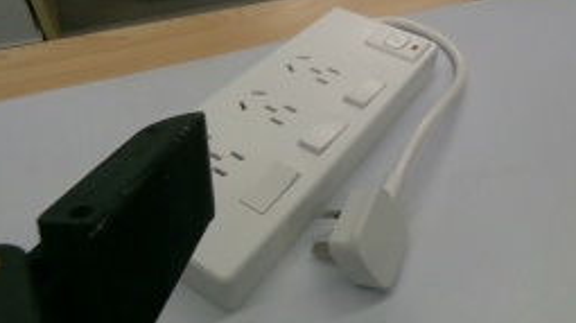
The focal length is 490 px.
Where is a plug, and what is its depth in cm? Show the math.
Pixel: (364, 247)
Edge pixels: (350, 280), (377, 191)
Apparent size = sqrt((377 - 350)^2 + (280 - 191)^2) = 93 px
Real size: about 4.0 cm
Distance from the camera = focal length * real size / apparent size = 490 * 4.0 / 93 = 21.1 cm
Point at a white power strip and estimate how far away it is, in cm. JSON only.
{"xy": [303, 111], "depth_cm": 27.5}
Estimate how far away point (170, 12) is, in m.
1.577
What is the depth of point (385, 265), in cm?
21.5
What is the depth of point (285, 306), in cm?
21.5
